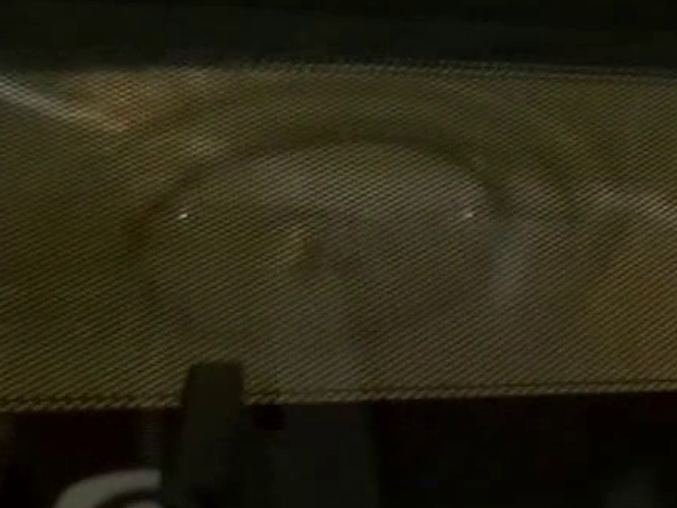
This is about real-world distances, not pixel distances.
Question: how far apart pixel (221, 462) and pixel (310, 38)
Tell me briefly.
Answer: As the crow flies, pixel (221, 462) to pixel (310, 38) is 33.5 cm.

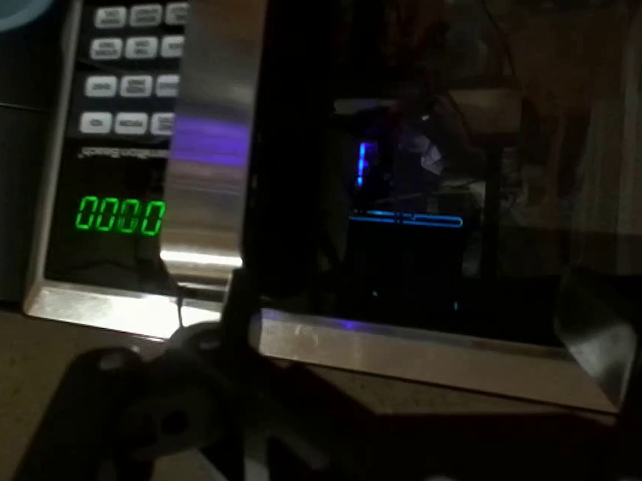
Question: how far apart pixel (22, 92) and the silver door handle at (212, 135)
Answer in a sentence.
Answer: As the crow flies, pixel (22, 92) to the silver door handle at (212, 135) is 24.6 cm.

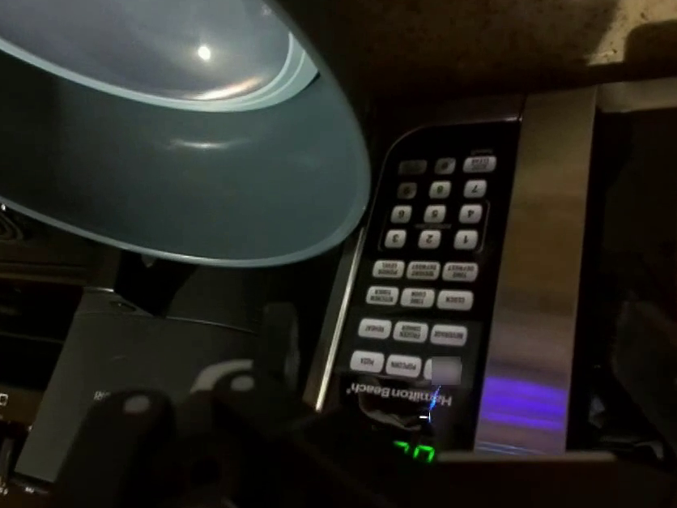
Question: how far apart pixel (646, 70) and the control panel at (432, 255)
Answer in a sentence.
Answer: As the crow flies, pixel (646, 70) to the control panel at (432, 255) is 16.6 cm.

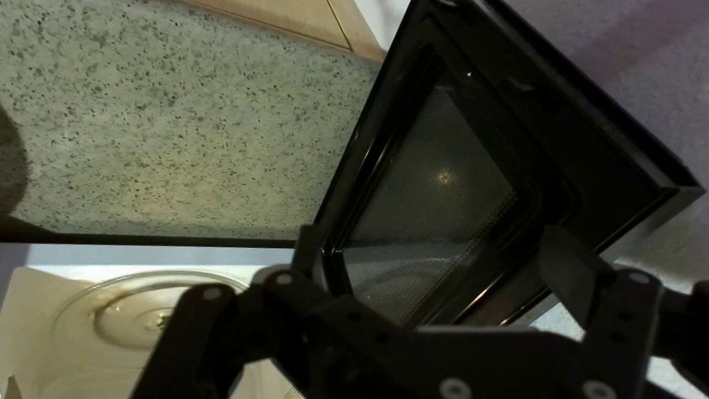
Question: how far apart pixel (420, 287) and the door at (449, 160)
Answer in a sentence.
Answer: As the crow flies, pixel (420, 287) to the door at (449, 160) is 12.1 cm.

